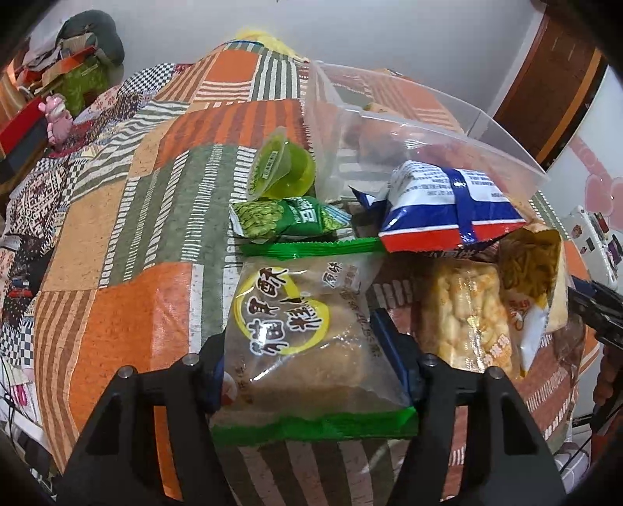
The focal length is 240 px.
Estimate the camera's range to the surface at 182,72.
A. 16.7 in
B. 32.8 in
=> A.
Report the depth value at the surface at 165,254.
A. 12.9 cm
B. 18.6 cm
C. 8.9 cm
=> A.
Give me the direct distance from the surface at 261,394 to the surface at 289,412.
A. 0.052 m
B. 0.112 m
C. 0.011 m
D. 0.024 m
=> C.
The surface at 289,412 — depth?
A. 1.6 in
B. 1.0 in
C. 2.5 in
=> C.
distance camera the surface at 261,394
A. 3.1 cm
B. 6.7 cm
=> B.
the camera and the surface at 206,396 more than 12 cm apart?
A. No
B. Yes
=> A.
